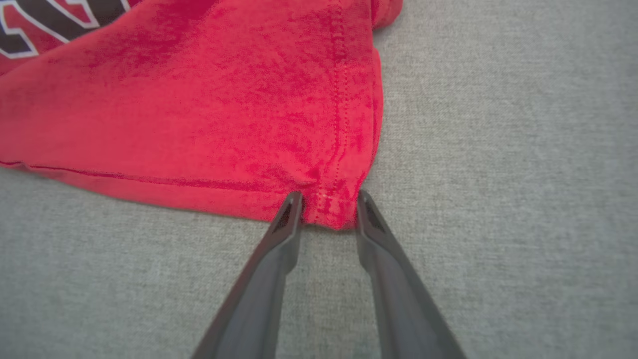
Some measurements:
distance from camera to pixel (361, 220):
8.1 cm.
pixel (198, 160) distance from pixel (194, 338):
7.7 cm.
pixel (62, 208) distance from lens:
12.5 cm.
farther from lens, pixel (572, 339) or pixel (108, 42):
Pixel (108, 42).
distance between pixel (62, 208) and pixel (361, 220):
15.6 cm.
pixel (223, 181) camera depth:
11.1 cm.
